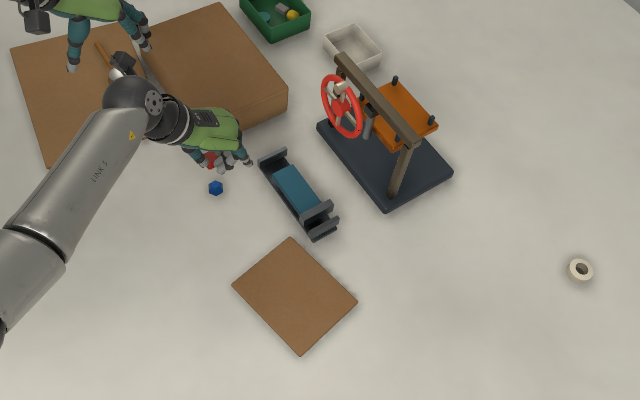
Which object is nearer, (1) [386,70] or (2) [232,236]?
(2) [232,236]

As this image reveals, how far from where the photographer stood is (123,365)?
0.886 m

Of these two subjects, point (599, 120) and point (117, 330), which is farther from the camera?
point (599, 120)

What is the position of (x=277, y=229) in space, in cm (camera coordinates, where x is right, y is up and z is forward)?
(-7.2, -5.0, 102.5)

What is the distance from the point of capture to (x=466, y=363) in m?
0.934

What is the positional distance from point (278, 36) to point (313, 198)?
0.396 metres

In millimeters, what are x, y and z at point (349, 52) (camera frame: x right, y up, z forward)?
(61, 303, 1249)

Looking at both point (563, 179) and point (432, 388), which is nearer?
point (432, 388)

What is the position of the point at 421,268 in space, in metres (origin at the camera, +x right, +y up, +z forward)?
(0.169, -0.114, 1.011)

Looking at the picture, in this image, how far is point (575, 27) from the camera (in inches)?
53.32

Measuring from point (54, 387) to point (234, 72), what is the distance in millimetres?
597

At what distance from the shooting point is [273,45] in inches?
48.97

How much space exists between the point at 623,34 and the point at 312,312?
3.185 feet

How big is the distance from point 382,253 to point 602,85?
637 millimetres

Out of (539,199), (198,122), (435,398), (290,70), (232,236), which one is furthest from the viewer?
(290,70)

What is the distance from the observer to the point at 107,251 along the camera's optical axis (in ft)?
3.204

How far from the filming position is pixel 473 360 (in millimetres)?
937

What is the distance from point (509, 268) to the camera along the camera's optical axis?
3.365 feet

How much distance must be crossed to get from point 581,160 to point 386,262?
0.454 meters

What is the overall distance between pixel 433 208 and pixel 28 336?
682 mm

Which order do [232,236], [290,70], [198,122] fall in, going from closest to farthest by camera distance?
[198,122] → [232,236] → [290,70]

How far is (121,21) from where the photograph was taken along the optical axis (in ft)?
2.929

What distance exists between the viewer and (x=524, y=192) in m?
1.110
